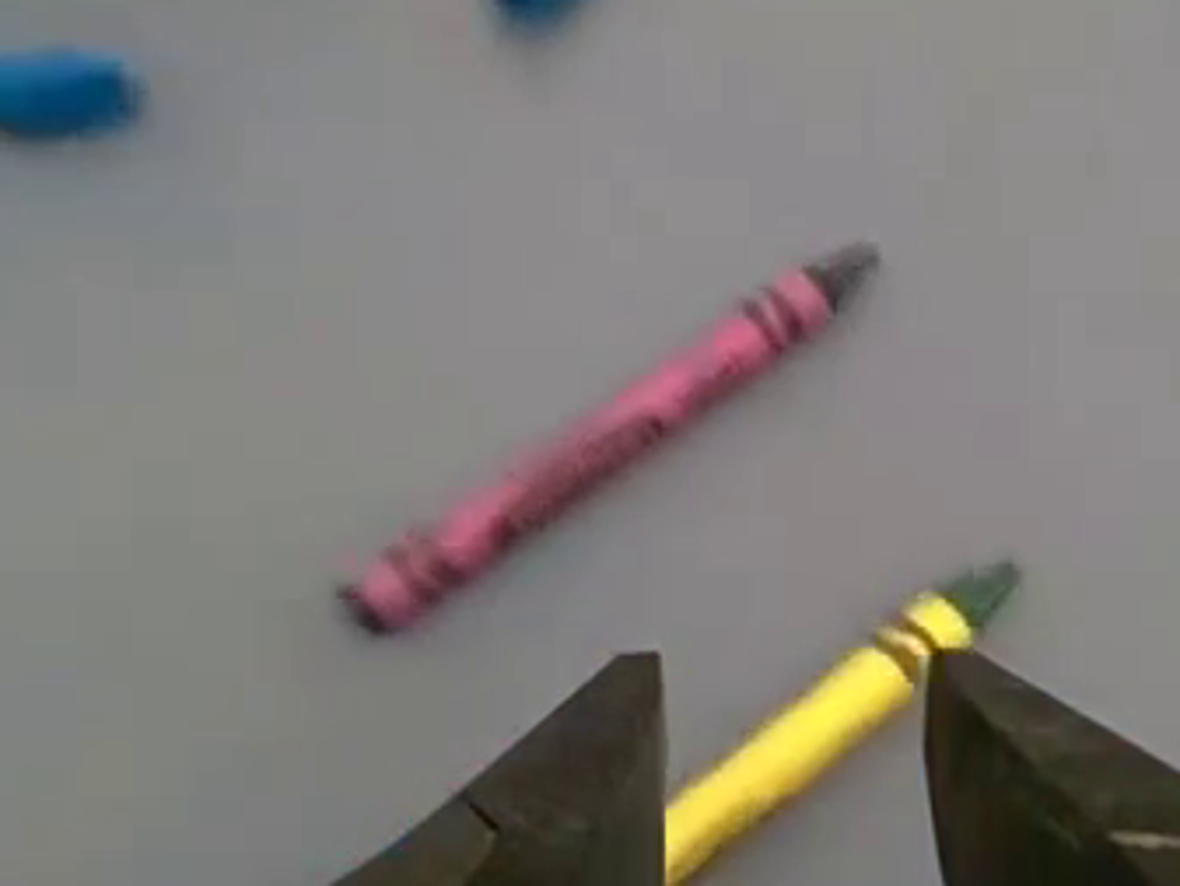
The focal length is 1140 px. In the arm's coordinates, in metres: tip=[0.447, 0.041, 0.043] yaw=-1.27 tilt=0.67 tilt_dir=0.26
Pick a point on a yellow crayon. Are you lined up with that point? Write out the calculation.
Yellow crayon: pixel (807, 733)
Going straight down, the gripper lands at: (767, 762)
Offset right in the image ≈ 0.005 m
Offset up in the image ≈ 0.004 m
Image right, in the arm's axes = (cos(yaw), sin(yaw)) = (cos(-1.27), sin(-1.27)) = (0.296, -0.955)
Image up, in the arm's axes = (-sin(yaw), cos(yaw)) = (0.955, 0.296)
Move = offset right × image right + offset up × image up = 0.005 × (0.296, -0.955) + 0.004 × (0.955, 0.296) = (0.005, -0.004) m
Goal = tip + move = (0.447, 0.041) + (0.005, -0.004) = (0.452, 0.037) m
Length of the move = √(0.005² + (-0.004)²) = 0.006 m
Lined up (within 0.02 m)? 0.006 < 0.02, so yes
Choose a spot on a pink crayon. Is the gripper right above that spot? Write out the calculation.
Pink crayon: pixel (600, 443)
Going straight down, the gripper lands at: (767, 762)
Offset right in the image ≈ -0.022 m
Offset up in the image ≈ 0.043 m
Image right, in the arm's axes = (cos(yaw), sin(yaw)) = (cos(-1.27), sin(-1.27)) = (0.296, -0.955)
Image up, in the arm's axes = (-sin(yaw), cos(yaw)) = (0.955, 0.296)
Move = offset right × image right + offset up × image up = -0.022 × (0.296, -0.955) + 0.043 × (0.955, 0.296) = (0.035, 0.034) m
Goal = tip + move = (0.447, 0.041) + (0.035, 0.034) = (0.482, 0.075) m
Length of the move = √(0.035² + 0.034²) = 0.049 m
Lined up (within 0.02 m)? 0.049 ≥ 0.02, so no
